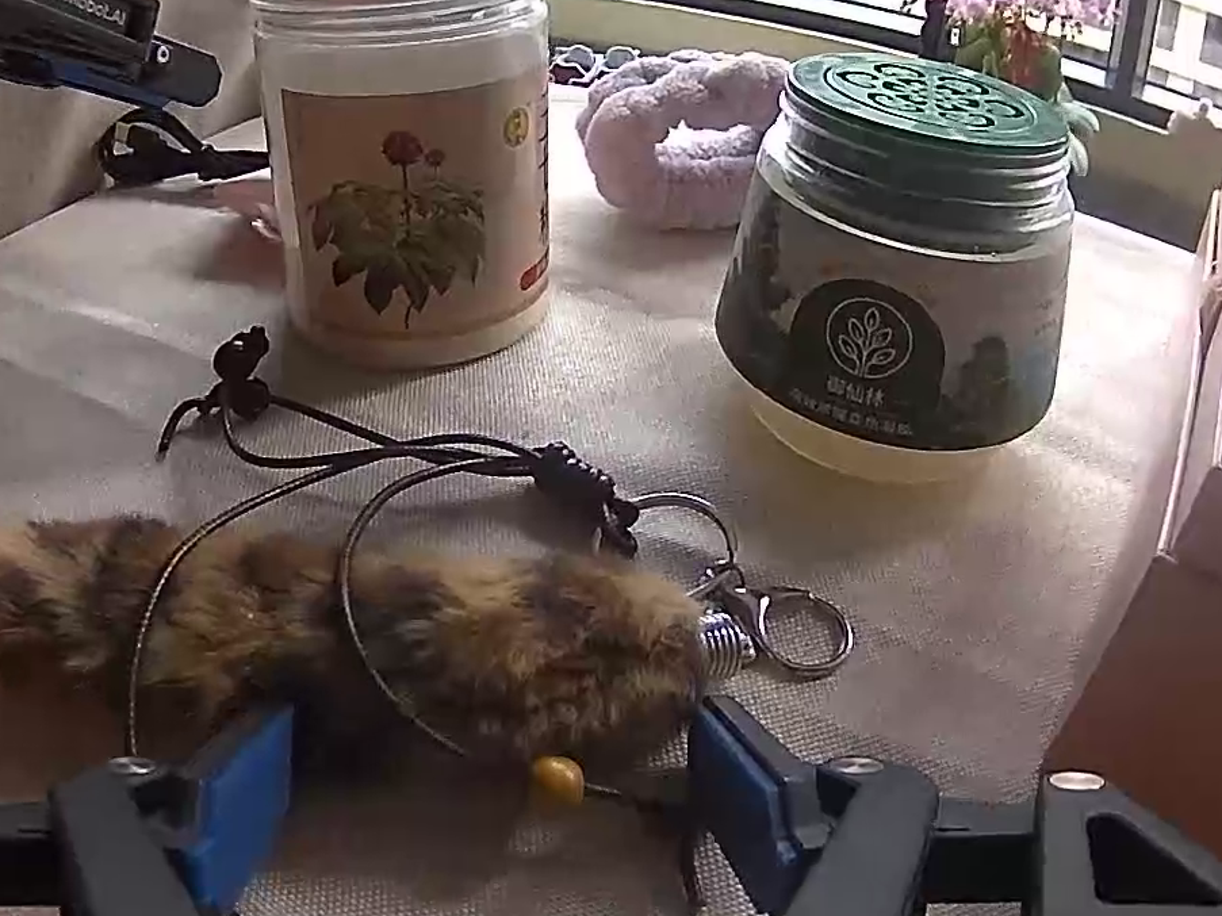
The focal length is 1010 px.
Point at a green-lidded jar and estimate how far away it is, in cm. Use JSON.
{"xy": [900, 259], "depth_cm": 18.4}
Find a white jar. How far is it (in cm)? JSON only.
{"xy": [405, 57], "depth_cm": 21.1}
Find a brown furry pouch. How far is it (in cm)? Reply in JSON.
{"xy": [540, 655], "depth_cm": 15.6}
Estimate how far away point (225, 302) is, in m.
0.294
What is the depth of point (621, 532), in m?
0.206
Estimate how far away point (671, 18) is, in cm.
202.9
